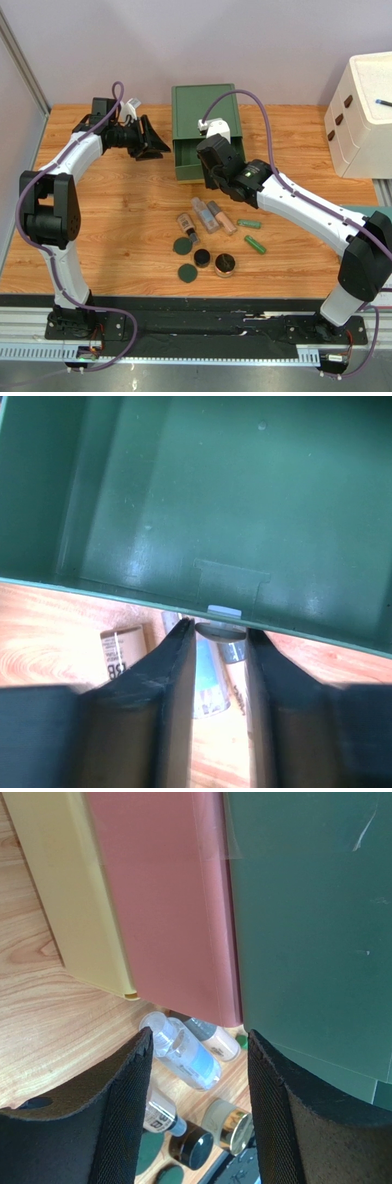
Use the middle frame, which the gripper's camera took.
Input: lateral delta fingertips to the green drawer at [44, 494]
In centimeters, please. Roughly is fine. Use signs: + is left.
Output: 8
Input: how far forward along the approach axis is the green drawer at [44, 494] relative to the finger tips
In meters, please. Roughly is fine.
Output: 0.05
